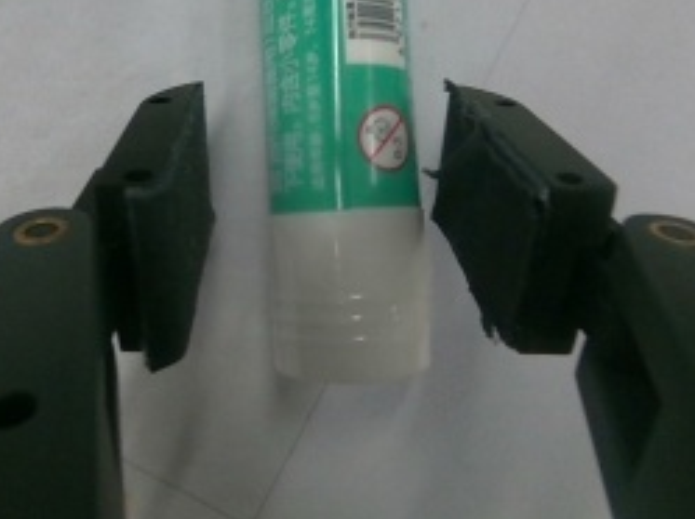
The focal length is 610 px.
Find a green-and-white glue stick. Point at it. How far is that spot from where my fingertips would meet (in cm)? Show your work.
Where the fingertips would meet: at (311, 166), depth ≈ 10.8 cm
Green-and-white glue stick: at (336, 110), depth ≈ 9.1 cm
Ahead = object depth − fingertip depth = 9.1 − 10.8 = -1.7 cm
Right of the fingertips ≈ 0.3 cm
Down from the fingertips ≈ -0.8 cm
Total distance = √(ahead² + right² + down²) = √((-1.7)² + 0.3² + (-0.8)²) = 1.9 cm
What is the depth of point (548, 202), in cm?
7.4
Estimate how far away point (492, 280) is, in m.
0.088
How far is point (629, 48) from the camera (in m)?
0.121
